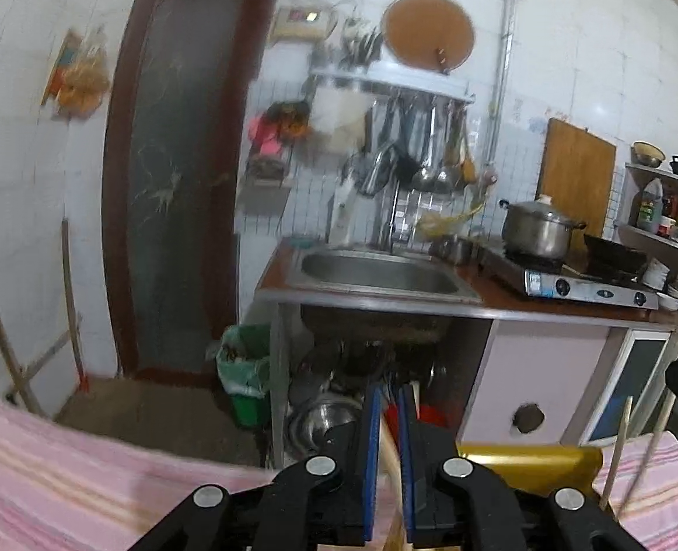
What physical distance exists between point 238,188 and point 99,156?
687mm

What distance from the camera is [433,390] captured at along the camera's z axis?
1.22m

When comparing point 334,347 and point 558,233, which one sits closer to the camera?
point 558,233

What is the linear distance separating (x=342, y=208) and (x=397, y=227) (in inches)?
8.45

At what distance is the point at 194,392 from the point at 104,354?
0.53 meters

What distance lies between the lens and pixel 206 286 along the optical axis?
57.11 inches

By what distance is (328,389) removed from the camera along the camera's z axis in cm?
126.8

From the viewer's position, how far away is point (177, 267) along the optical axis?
1.43m

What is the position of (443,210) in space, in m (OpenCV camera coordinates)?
(0.393, -0.255, 1.328)

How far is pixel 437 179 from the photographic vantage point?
1.24 m

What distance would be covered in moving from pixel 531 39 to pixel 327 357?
1624 millimetres

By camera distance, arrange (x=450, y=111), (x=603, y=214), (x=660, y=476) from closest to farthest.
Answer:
(x=660, y=476)
(x=450, y=111)
(x=603, y=214)

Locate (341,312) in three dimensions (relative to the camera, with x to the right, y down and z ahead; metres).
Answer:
(0.007, 0.097, 0.951)

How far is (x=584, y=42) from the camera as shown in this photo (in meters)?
1.16

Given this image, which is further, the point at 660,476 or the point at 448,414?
the point at 448,414

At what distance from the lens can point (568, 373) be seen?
1.05 meters

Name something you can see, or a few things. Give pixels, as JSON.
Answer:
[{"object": "pale wooden utensil handle", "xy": [397, 474]}]

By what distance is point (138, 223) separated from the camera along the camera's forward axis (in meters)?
1.36
